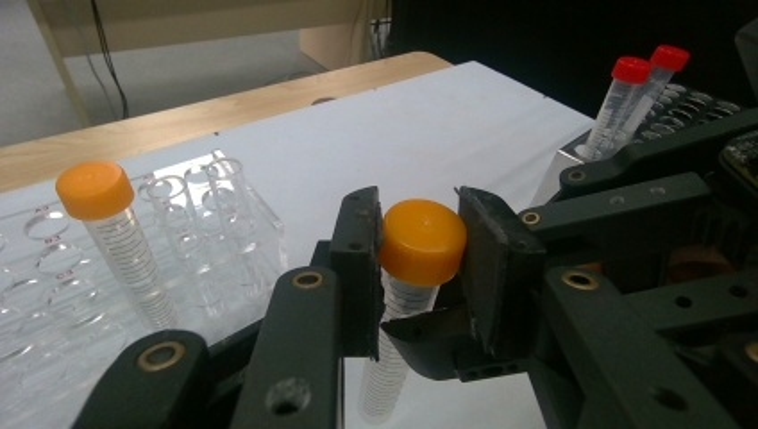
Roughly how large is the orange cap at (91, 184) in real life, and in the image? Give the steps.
Actual size: about 2.1 cm
Edge pixels: (81, 163), (108, 217)
Apparent size = sqrt((108 - 81)^2 + (217 - 163)^2) = 60 px
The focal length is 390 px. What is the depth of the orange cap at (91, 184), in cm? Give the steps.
Distance from the camera = focal length * actual size / apparent size = 390 * 2.1 / 60 = 13.7 cm
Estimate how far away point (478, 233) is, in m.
0.090
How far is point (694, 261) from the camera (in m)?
0.110
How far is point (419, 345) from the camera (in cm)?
9.8
